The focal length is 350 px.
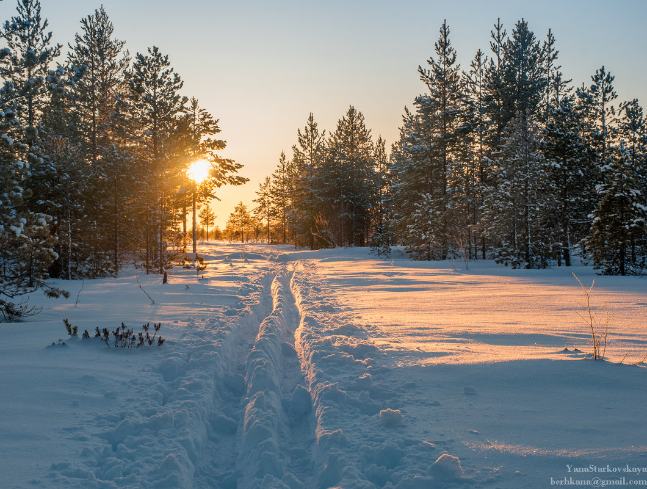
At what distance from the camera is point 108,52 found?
24672mm

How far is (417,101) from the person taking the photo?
2625cm

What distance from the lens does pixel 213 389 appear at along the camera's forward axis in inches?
167

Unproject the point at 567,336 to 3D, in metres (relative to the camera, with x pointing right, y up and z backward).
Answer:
(3.68, -1.38, -5.29)

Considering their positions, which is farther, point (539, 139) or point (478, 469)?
point (539, 139)

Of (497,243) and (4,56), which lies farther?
(497,243)

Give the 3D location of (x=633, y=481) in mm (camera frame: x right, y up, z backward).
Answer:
(1931, -1477, -2182)

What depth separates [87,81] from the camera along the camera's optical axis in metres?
25.0

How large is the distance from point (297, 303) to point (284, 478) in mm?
7088

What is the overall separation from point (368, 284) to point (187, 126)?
612 inches

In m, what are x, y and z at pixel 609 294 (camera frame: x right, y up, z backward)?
(7.19, -1.26, -8.81)

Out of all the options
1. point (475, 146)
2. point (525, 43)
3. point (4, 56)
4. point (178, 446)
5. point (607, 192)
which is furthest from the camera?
point (475, 146)

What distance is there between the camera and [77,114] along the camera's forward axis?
26.9 metres

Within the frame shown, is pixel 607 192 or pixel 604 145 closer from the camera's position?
pixel 607 192

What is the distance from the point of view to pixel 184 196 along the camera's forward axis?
74.2ft

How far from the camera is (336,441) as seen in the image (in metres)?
3.05

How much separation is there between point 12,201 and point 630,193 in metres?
20.7

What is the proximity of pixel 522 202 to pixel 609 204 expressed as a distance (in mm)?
5155

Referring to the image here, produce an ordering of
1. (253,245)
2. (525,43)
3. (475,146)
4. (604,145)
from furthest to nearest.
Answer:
1. (253,245)
2. (475,146)
3. (525,43)
4. (604,145)

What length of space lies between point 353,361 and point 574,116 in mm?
25994

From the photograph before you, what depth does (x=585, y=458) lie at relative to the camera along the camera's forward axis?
2.43 metres

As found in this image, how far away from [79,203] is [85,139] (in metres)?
13.8

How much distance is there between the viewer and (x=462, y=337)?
5566mm
